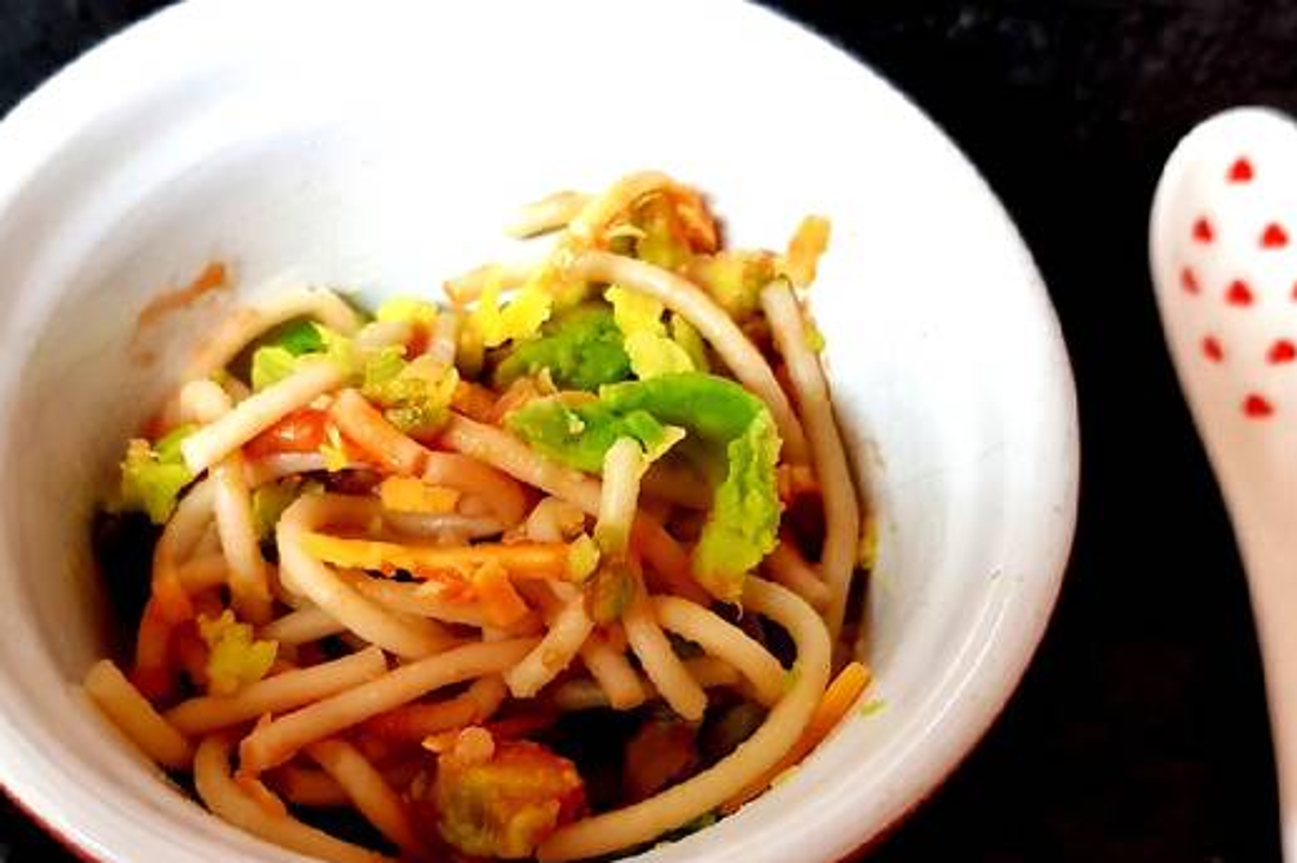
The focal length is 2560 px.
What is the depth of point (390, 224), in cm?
32.2
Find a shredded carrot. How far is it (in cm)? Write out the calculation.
Pixel: (442, 558)
Opposite edges: (304, 548), (568, 563)
Apparent size = sqrt((568 - 304)^2 + (563 - 548)^2) = 264 px
Physical size ≈ 2.9 cm
Depth = focal length * physical size / apparent size = 2560 * 2.9 / 264 = 28.1 cm
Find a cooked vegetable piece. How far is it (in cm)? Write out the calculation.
Pixel: (505, 799)
Opposite edges: (437, 814), (580, 783)
Apparent size = sqrt((580 - 437)^2 + (814 - 783)^2) = 146 px
Physical size ≈ 1.6 cm
Depth = focal length * physical size / apparent size = 2560 * 1.6 / 146 = 28.1 cm
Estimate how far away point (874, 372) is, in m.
0.301
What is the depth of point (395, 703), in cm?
28.7
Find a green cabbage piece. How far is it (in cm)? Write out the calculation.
Pixel: (711, 445)
Opposite edges: (535, 400), (781, 515)
Apparent size = sqrt((781 - 535)^2 + (515 - 400)^2) = 272 px
Physical size ≈ 3.1 cm
Depth = focal length * physical size / apparent size = 2560 * 3.1 / 272 = 29.2 cm
